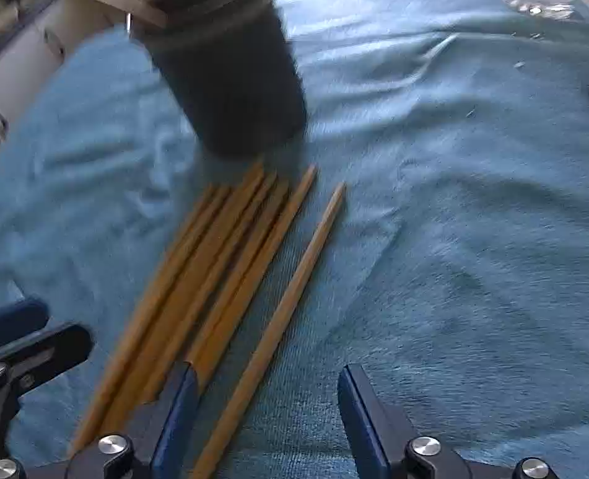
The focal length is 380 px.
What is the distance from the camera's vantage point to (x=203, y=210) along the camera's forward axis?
212 mm

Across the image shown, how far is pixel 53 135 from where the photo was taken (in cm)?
33.3

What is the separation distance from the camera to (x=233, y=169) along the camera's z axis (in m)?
0.225

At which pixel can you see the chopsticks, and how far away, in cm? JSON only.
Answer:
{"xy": [211, 279], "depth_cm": 18.1}

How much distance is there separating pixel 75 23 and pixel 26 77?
35.2 centimetres

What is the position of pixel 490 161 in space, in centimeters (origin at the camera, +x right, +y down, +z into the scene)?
(10.7, -4.4, 18.5)

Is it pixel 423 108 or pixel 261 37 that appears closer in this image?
pixel 261 37

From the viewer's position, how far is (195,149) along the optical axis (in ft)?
0.807

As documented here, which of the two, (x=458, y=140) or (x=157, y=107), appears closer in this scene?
(x=458, y=140)

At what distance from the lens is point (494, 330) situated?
5.51 inches

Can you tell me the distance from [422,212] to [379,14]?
22.3 cm

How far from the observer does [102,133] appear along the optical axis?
29.8 centimetres

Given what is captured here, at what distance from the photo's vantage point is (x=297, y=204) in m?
0.196

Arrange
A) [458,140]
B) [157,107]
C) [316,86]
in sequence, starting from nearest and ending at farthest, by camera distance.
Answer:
[458,140], [316,86], [157,107]

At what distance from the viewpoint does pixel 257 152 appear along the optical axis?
225 mm

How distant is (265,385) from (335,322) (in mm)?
40

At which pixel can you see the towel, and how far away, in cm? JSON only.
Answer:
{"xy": [490, 230], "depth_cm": 16.5}

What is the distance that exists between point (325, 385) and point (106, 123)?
295 mm

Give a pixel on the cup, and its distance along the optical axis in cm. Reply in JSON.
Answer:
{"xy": [230, 75], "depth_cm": 17.7}

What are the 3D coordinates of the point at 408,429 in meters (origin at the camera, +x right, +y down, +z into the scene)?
(0.029, 0.046, 0.083)
